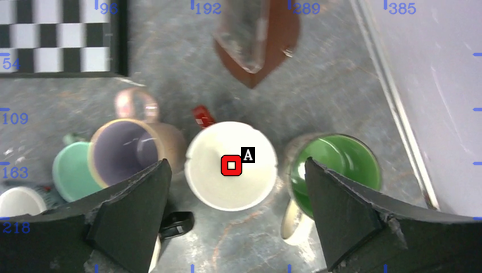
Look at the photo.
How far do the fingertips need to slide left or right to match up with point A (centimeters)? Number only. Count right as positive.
-1.0

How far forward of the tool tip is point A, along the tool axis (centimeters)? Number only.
11.2

